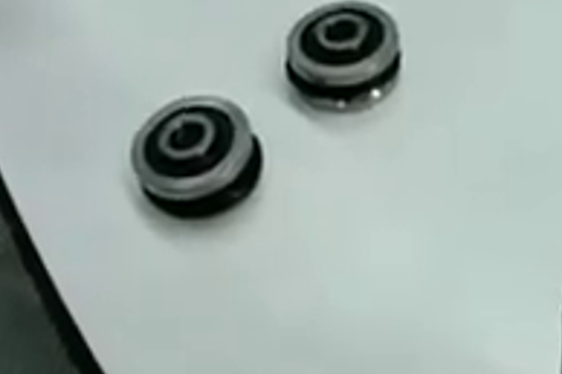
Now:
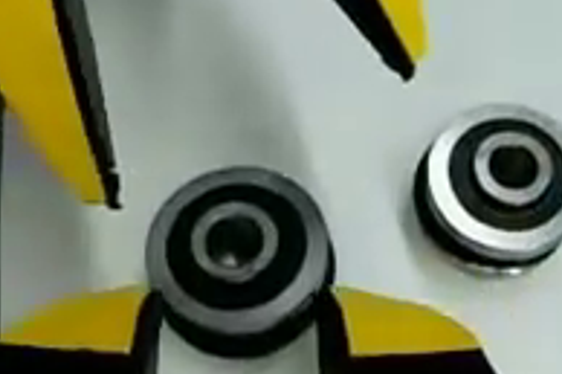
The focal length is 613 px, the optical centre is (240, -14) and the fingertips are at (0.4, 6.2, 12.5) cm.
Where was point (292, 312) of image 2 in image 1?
[240, 160]
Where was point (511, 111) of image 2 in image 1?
[332, 7]
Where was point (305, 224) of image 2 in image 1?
[229, 115]
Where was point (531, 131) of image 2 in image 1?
[346, 11]
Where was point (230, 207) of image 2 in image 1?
[179, 119]
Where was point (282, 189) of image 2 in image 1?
[204, 101]
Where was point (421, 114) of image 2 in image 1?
[277, 42]
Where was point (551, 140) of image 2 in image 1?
[361, 11]
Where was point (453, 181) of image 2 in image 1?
[307, 54]
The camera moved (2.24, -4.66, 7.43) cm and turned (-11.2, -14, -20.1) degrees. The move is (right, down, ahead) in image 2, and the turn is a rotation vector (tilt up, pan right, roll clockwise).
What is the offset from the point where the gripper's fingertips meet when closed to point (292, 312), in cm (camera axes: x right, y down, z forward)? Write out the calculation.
Match in image 1: (240, 160)
Lens distortion: too large to triangulate
Estimated depth ~ 11.7 cm
Right of the camera ~ 1.1 cm
Down from the camera ~ 6.9 cm
From the fingertips = (right, down, depth) - fingertips = (1.1, 6.9, 11.7) - (0.4, 6.2, 12.5) = (0.7, 0.7, -0.8) cm
If I closed now, would that point be between the fingertips? yes
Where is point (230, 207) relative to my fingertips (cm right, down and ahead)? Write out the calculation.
Match in image 1: (179, 119)
Lens distortion: small
Without the rotation = (179, 119) rotated by (11.2, 14, 20.1) degrees = (306, -3)
Parallax in y = -3 - 207 = -210 px
Pixels from centre = -3 - (-14) = 11 px
Depth = (focal length * move down - pixels from centre * move ahead) / parallax = (613 * (-4.66) - 11 * 7.43) / (-210) = (-2856.58 - 81.73) / (-210) = -2938.31 / (-210) = 14.0 cm
Right of the camera ~ -0.2 cm
Down from the camera ~ 5.3 cm
From the fingertips = (right, down, depth) - fingertips = (-0.2, 5.3, 14.0) - (0.4, 6.2, 12.5) = (-0.6, -0.9, 1.5) cm
If I closed now, would that point be between the fingertips? maybe
